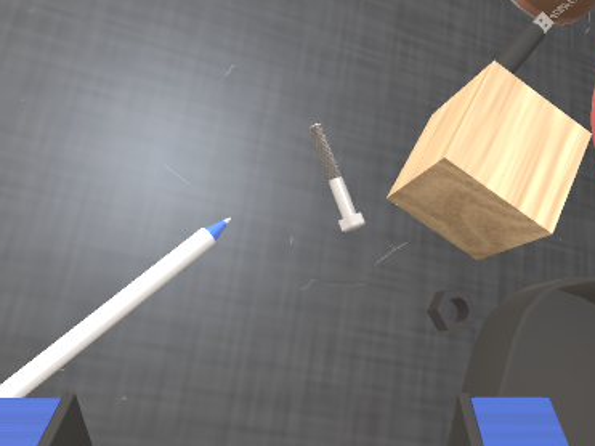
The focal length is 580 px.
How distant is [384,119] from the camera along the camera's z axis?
25.0 centimetres

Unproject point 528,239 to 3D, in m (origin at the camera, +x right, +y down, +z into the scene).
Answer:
(0.086, 0.006, 0.212)

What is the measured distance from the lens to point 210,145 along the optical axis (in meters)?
0.226

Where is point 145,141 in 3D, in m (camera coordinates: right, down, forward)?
(-0.056, -0.030, 0.219)

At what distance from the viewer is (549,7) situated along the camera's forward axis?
0.908 ft

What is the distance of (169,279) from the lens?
204 mm

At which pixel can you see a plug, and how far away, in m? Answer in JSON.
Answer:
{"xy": [525, 44], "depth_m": 0.267}

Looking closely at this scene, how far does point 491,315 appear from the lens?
237mm

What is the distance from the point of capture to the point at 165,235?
21.2cm

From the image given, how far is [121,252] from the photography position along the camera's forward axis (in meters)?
0.207

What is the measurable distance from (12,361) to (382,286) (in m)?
0.132

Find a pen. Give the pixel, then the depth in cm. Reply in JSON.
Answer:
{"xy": [39, 368], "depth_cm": 18.4}

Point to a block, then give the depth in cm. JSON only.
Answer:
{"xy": [493, 166], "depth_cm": 20.1}

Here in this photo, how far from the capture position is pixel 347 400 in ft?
0.705

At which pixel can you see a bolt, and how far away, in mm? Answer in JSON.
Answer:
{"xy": [335, 180], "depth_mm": 228}
